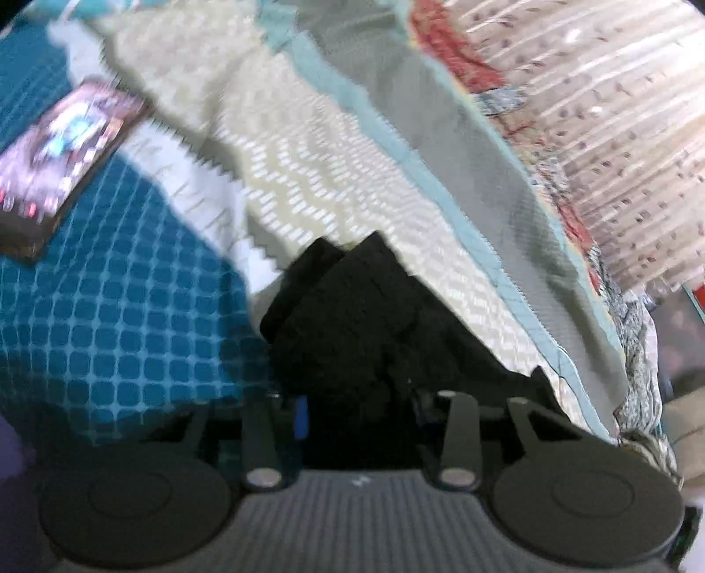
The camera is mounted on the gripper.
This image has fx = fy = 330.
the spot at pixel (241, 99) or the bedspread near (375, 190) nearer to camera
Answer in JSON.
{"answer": "spot at pixel (241, 99)"}
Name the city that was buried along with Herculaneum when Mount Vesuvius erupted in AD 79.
Pompeii
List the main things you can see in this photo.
Black cloth, patterned bedspread, phone-like device, curtain, gripper
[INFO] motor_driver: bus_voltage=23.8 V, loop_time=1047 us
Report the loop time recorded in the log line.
1047 us
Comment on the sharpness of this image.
Soft and slightly blurry
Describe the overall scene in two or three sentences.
A dark gripper is at the bottom edge, in front of a crumpled black cloth lying on a patterned bedspread in blue, cream and grey. A flat, phone-like device with a lit or reflective screen lies at the left. A light patterned curtain hangs in the background at the upper right.
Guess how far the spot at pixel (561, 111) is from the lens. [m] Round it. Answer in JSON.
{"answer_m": 1.01}
